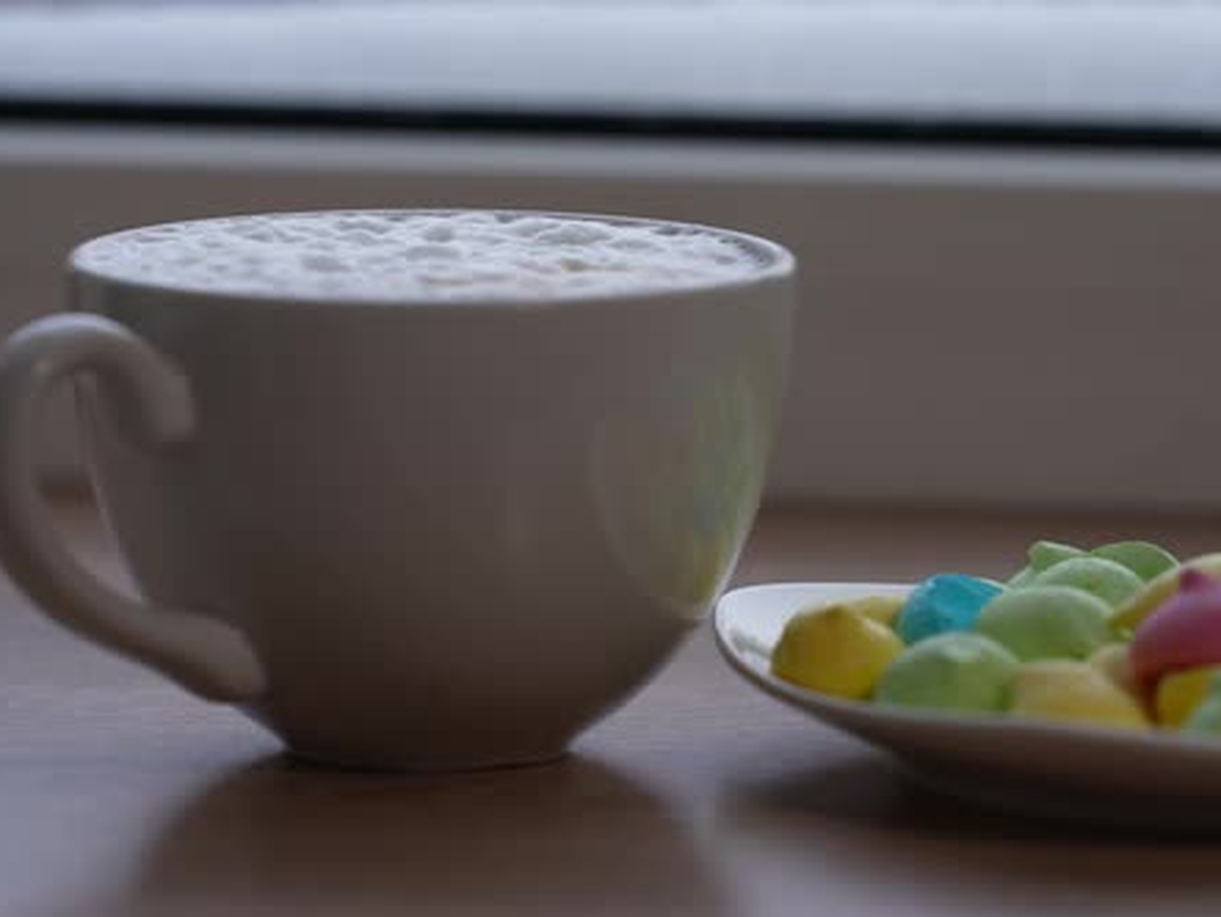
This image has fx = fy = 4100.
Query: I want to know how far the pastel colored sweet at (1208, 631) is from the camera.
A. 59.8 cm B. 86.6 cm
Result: A
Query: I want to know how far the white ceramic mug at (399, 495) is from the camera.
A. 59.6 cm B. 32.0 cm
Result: A
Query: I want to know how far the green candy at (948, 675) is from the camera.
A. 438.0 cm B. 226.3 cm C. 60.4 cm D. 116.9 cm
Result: C
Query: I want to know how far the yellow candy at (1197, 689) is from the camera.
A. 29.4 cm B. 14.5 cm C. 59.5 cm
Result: C
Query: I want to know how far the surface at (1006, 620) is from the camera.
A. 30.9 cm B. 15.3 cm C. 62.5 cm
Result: C
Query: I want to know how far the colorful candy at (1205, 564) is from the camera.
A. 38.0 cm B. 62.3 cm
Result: B
